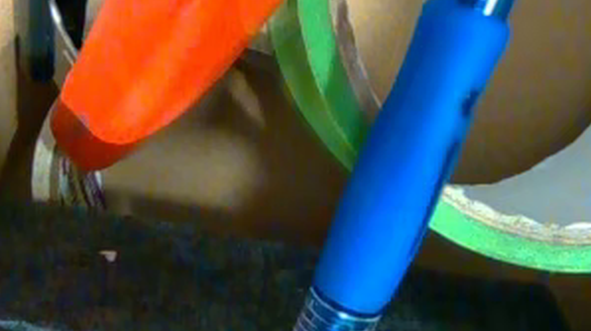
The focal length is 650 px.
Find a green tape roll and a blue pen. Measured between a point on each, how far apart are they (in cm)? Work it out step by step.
Green tape roll: pixel (530, 244), depth ≈ 9.5 cm
Blue pen: pixel (403, 165), depth ≈ 8.0 cm
Difference in the image plane ≈ 2.4 cm
Depth difference = 9.5 − 8.0 = 1.5 cm
Total distance = √(difference in the image plane² + depth difference²) = √(2.4² + 1.5²) = 2.8 cm
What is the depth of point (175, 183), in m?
0.176
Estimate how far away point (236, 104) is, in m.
0.167
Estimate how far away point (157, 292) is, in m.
0.119
